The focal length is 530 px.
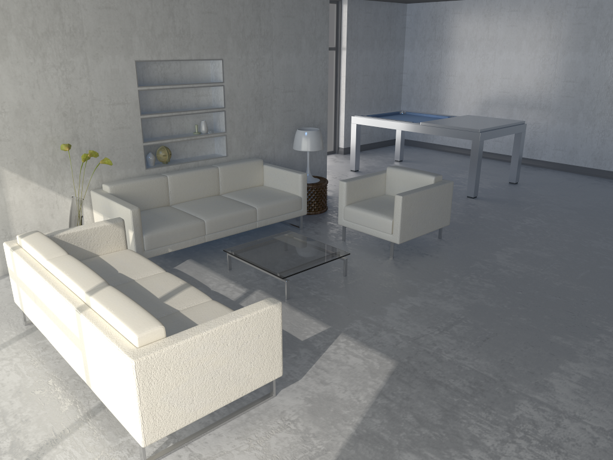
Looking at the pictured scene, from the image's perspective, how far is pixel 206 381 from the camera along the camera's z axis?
2.46 m

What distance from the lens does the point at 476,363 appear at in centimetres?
320

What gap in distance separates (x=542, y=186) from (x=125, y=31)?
18.2 ft

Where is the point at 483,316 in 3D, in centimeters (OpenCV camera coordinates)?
(125, 61, 375)

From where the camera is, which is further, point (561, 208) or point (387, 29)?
point (387, 29)

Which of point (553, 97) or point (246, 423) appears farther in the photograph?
point (553, 97)

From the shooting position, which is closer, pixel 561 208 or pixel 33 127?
pixel 33 127

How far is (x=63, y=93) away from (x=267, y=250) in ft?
6.94

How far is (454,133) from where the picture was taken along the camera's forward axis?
6605mm

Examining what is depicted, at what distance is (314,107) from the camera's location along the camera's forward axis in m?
6.31

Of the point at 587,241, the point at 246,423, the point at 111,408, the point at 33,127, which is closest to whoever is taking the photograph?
the point at 111,408

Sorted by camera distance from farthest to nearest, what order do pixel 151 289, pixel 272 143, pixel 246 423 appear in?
pixel 272 143 → pixel 151 289 → pixel 246 423

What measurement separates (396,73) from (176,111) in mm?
5690

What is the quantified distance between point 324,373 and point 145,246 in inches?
77.9

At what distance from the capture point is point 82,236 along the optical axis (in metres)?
3.72

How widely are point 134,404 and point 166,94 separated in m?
3.68

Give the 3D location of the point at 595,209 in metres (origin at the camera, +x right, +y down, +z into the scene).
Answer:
(3.39, -0.24, 6.21)

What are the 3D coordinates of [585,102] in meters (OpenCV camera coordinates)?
(4.01, -1.84, 7.64)

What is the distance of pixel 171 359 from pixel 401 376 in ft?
4.61

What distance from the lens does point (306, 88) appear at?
20.2 ft

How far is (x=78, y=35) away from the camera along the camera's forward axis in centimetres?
435

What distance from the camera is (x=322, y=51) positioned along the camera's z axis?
20.3 feet

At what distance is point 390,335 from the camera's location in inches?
138
